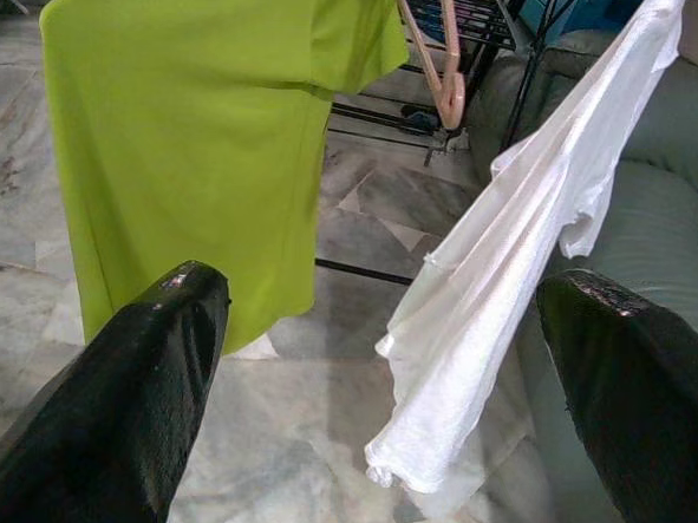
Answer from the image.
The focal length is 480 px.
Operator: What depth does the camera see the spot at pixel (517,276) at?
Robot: ~43.1 centimetres.
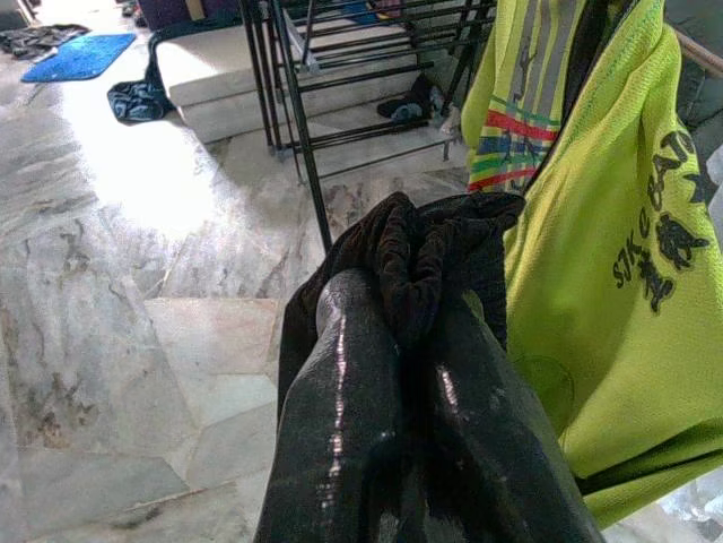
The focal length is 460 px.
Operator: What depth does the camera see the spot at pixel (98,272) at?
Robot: ~110.2 centimetres.
